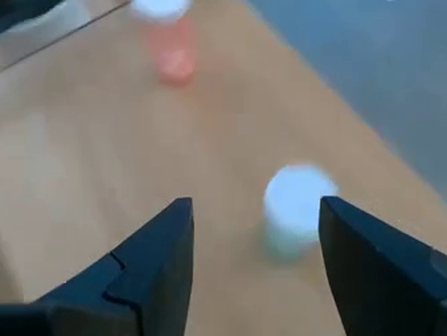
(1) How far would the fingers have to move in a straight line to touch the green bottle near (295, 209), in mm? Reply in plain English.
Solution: Close to 45 millimeters.
